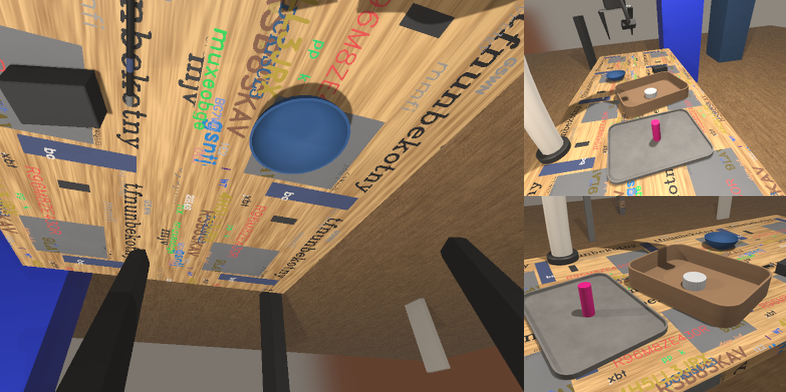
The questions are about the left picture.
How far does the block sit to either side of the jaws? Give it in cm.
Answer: 19.2 to the left
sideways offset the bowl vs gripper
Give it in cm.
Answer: 6.4 to the right
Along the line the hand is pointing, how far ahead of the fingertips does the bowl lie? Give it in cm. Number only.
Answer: 26.5
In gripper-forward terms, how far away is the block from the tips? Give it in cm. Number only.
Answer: 23.2
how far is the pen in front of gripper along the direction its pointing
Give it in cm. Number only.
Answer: 24.4
